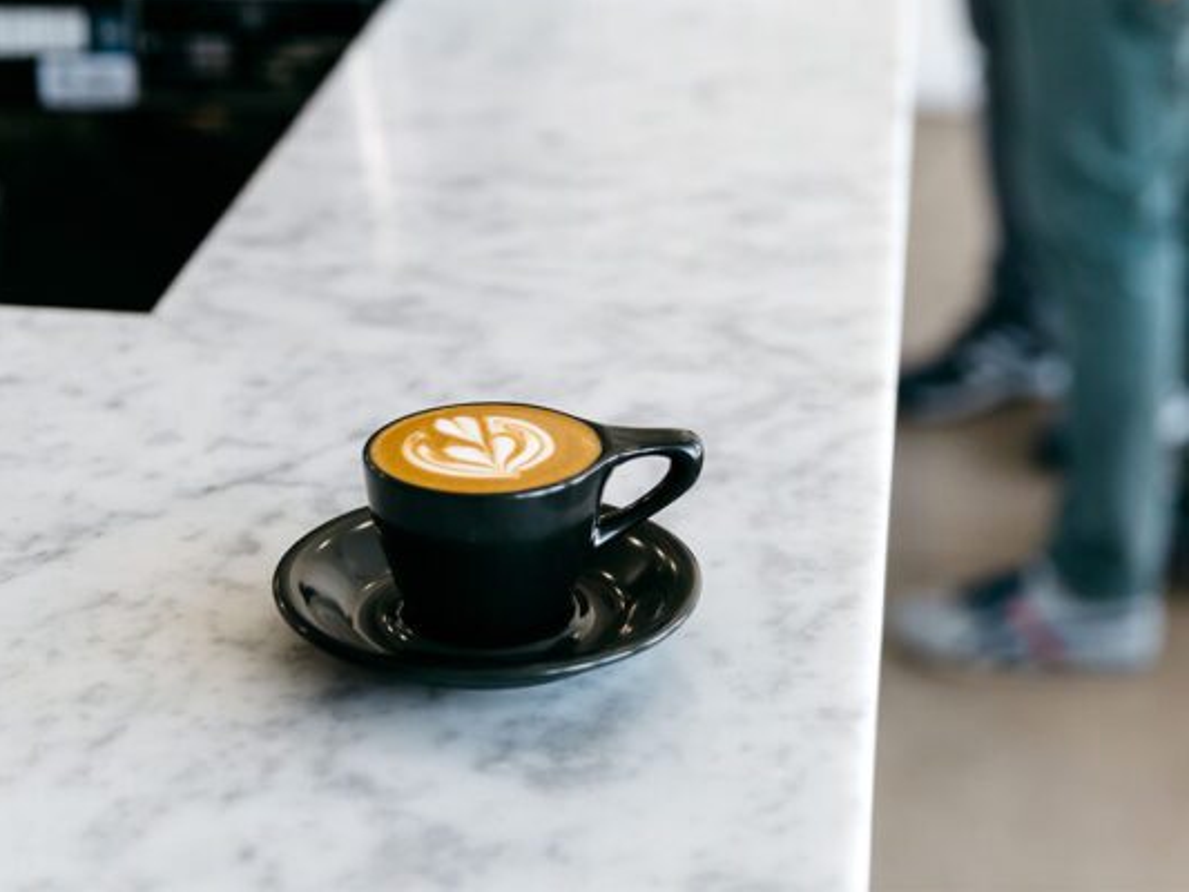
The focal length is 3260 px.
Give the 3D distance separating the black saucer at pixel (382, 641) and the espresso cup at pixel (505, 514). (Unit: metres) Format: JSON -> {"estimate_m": 0.08}
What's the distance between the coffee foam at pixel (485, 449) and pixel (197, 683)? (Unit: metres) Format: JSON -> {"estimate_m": 0.14}
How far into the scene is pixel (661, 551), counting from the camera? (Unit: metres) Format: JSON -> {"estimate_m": 1.28}
